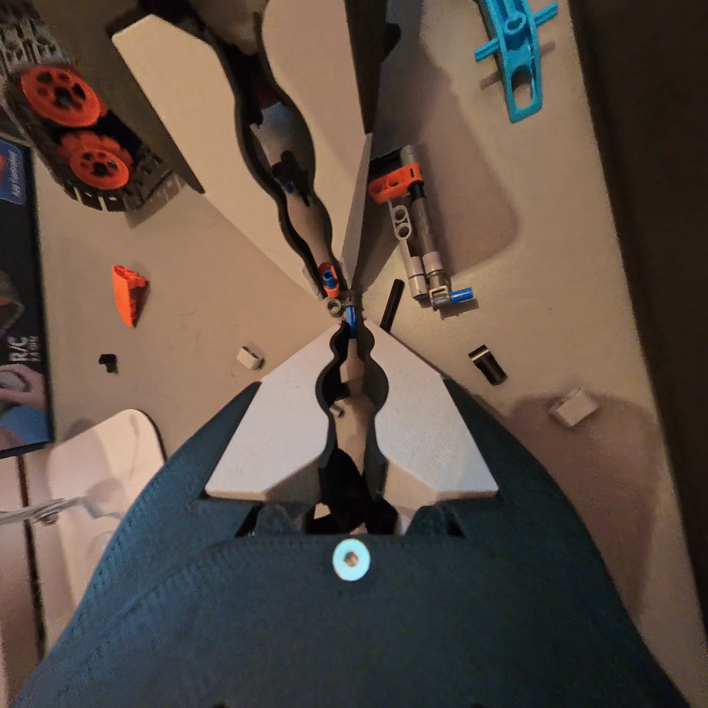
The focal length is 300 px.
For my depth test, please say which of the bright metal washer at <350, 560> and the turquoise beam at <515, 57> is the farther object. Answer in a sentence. Looking at the bright metal washer at <350, 560> and the turquoise beam at <515, 57>, the one further back is the turquoise beam.
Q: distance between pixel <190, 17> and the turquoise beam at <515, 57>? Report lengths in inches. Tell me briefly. Straight-line distance, pixel <190, 17> to the turquoise beam at <515, 57>: 5 inches.
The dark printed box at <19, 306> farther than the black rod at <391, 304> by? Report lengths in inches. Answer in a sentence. Subtracting the depth of the black rod at <391, 304> from that of the dark printed box at <19, 306> gives 5 inches.
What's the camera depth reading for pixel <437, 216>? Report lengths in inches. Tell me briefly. The camera sees pixel <437, 216> at a depth of 5 inches.
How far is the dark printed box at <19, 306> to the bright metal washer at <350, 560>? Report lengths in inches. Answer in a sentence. The direct distance between the dark printed box at <19, 306> and the bright metal washer at <350, 560> works out to 15 inches.
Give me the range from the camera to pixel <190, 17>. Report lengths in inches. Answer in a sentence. Relative to the camera, pixel <190, 17> sits at a depth of 4 inches.
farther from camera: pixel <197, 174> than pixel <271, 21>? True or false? true
